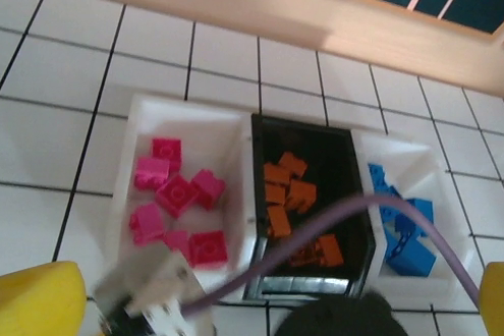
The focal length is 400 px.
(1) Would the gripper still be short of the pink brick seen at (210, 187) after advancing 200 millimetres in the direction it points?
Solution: Yes
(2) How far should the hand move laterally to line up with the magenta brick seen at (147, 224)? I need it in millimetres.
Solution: Left by 120 millimetres
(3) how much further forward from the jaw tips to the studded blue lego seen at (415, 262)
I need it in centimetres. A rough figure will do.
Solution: 27 centimetres
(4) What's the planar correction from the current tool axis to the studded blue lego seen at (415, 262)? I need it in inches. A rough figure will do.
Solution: Right by 6 inches, down by 10 inches
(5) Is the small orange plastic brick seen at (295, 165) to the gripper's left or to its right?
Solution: Right
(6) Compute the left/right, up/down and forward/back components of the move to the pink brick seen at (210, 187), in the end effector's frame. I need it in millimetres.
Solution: Left by 70 millimetres, down by 160 millimetres, forward by 277 millimetres
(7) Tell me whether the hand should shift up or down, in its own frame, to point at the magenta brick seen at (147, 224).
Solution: Down
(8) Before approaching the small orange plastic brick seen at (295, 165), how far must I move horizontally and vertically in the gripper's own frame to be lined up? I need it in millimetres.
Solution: Right by 20 millimetres, down by 167 millimetres
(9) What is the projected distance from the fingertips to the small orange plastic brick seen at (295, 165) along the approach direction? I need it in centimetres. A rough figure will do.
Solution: 33 centimetres
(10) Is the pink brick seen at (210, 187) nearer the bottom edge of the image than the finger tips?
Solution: No
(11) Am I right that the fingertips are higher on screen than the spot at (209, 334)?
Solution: Yes
